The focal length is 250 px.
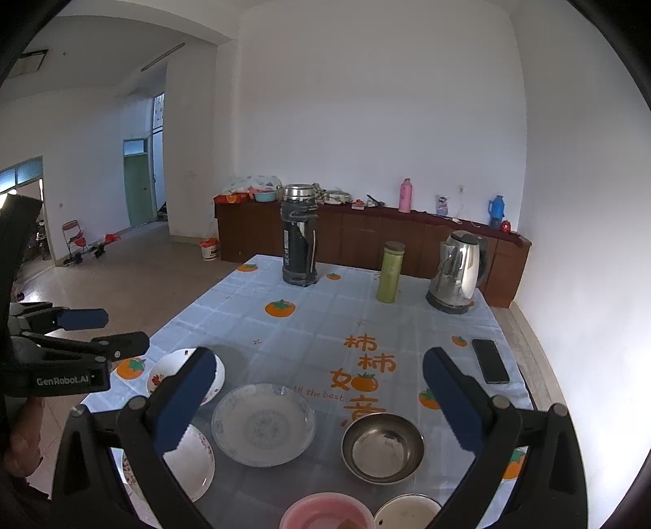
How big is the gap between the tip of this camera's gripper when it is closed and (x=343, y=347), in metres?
0.48

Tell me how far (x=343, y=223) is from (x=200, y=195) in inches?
92.29

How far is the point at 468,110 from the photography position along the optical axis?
186.2 centimetres

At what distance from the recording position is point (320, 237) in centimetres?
262.3

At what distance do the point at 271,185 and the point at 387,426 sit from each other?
9.679ft

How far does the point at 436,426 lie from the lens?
370 mm

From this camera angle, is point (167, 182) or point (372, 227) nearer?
point (372, 227)

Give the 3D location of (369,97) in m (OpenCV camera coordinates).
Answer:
(0.565, -1.991, 2.171)

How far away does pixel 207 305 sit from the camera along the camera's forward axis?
725 millimetres

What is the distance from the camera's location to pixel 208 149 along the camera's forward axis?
300.1 centimetres

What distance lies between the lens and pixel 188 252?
11.156 ft

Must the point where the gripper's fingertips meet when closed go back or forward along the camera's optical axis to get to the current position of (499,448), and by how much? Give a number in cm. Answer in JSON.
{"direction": "back", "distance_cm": 8.3}

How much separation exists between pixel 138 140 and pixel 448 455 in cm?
713.3

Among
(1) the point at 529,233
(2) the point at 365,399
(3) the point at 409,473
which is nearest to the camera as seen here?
(3) the point at 409,473

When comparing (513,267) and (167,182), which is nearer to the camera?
(513,267)

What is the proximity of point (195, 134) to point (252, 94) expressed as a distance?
1.10 m

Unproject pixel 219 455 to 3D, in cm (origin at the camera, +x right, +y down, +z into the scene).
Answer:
(-16.3, 29.5, 31.2)

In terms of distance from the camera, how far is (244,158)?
2.93 m

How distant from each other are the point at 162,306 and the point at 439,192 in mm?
3127

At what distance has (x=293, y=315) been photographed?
699mm

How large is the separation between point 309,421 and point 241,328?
0.35 metres

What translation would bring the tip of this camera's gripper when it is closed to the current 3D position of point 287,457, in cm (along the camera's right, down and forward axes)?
(-4.6, 23.0, 16.9)

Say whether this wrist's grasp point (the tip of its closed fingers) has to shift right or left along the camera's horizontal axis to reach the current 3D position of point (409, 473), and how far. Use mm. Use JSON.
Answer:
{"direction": "right", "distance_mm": 127}

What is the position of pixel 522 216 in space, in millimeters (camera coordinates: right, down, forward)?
(2290, -697, 2029)

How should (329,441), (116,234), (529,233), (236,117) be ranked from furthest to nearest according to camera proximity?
(116,234)
(236,117)
(529,233)
(329,441)

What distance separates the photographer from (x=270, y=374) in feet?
1.63

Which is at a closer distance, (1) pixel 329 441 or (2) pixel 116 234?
(1) pixel 329 441
